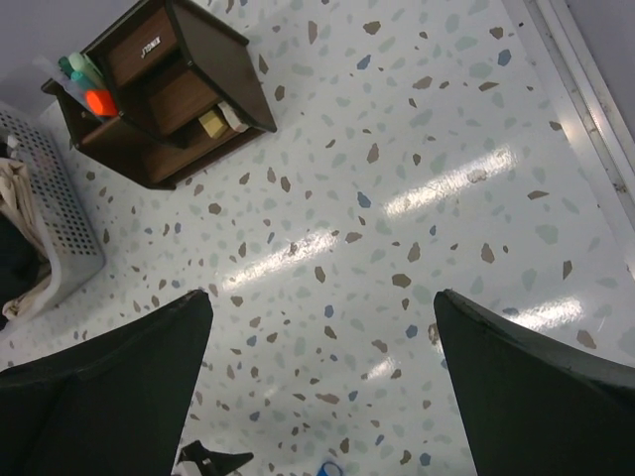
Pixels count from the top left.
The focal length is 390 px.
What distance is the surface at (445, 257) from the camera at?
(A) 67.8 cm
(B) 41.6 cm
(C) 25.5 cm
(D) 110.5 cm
(B)
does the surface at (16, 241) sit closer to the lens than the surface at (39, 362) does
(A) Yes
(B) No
(B)
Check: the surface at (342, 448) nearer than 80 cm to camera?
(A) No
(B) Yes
(B)
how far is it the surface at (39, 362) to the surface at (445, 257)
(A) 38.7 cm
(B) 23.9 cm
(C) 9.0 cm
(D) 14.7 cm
(A)
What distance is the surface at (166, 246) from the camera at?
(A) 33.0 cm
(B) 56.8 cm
(B)
